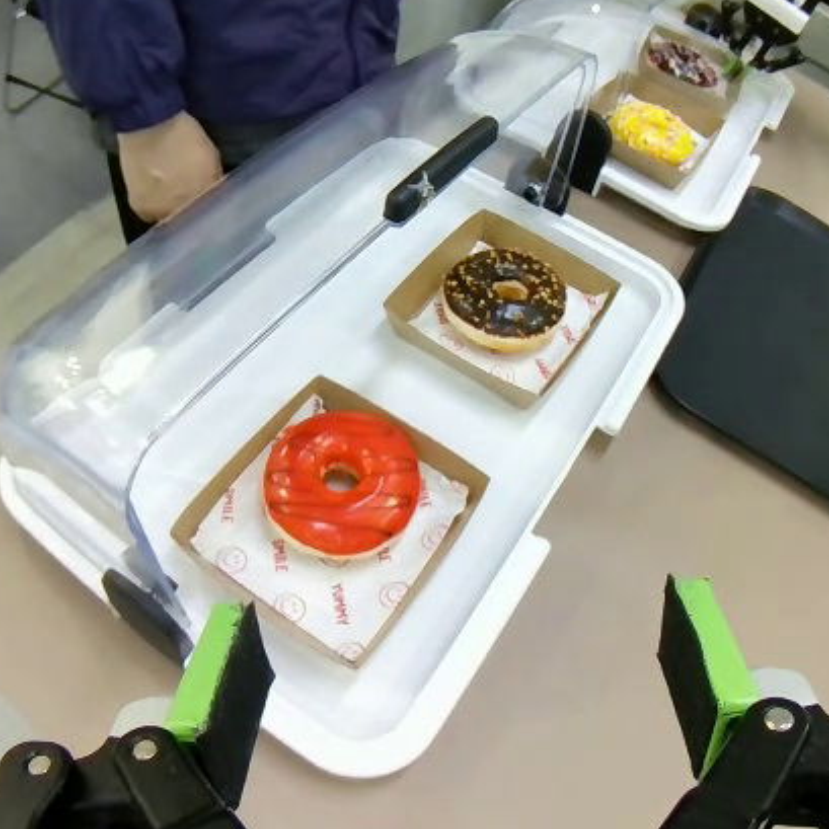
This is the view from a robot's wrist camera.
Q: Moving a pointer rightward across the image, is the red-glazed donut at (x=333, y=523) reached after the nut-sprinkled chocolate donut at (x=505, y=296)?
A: no
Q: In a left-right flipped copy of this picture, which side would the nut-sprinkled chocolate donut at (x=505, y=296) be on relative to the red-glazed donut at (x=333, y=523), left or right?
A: left
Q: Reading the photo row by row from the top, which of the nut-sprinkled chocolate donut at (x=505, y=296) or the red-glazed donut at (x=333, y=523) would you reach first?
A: the nut-sprinkled chocolate donut
